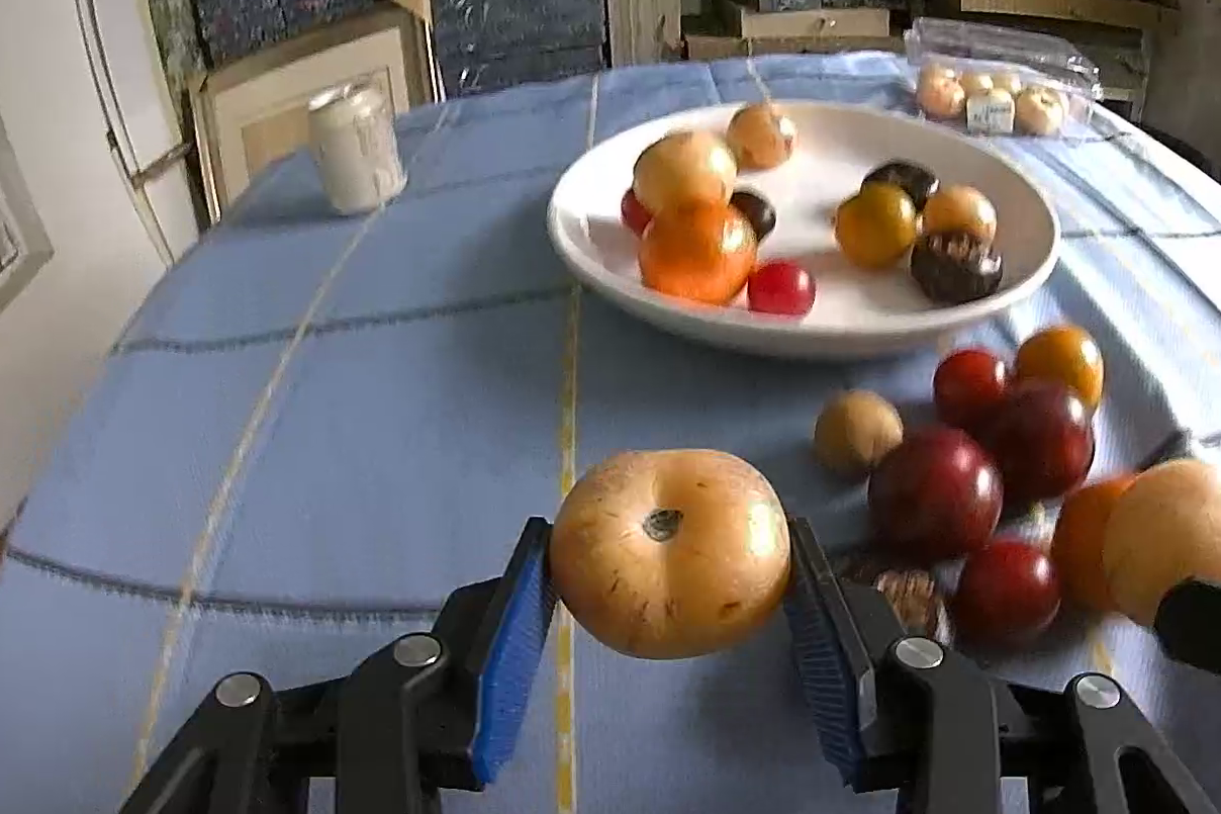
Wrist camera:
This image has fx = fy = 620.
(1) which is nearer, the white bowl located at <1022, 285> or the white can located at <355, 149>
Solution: white bowl
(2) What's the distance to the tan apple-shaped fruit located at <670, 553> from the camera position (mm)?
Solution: 103
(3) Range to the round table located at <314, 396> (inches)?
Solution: 10.0
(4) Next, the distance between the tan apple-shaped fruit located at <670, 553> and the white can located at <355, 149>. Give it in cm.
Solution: 39.7
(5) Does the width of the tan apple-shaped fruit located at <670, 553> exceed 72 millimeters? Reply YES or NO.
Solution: NO
